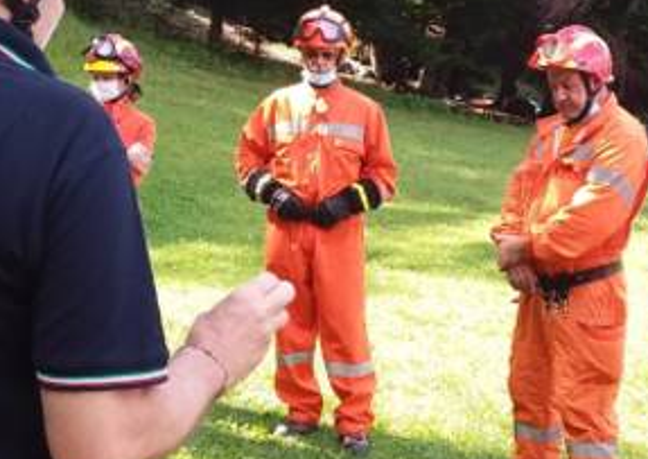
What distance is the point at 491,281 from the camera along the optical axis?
1173 cm

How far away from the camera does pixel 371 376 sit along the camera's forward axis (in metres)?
6.72

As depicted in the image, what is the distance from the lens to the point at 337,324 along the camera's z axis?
21.9ft

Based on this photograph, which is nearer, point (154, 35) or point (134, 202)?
point (134, 202)

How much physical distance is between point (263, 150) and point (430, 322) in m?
3.43

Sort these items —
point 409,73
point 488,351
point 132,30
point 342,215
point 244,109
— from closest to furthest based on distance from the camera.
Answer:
point 342,215, point 488,351, point 244,109, point 132,30, point 409,73

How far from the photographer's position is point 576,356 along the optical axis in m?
5.41

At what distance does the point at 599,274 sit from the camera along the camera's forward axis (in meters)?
5.44

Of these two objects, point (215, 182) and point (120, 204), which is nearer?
point (120, 204)

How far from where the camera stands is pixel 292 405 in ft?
22.5

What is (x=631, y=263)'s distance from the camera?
13569 millimetres

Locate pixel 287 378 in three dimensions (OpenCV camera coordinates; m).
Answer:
(-0.21, 0.88, 6.86)

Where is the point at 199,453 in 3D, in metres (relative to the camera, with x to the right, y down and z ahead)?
(-0.68, 1.22, 6.36)

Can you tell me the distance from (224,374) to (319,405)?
205 inches

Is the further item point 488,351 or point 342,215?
point 488,351

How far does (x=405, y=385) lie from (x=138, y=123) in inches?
101

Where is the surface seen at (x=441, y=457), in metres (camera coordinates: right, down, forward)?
(0.68, 1.33, 6.78)

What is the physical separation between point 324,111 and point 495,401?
2503 millimetres

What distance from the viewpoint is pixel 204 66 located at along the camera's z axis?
2622 centimetres

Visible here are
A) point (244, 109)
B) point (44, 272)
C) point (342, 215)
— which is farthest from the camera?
point (244, 109)

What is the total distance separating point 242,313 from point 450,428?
5683 millimetres

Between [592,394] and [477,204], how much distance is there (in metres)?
11.3

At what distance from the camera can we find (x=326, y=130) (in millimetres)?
6718
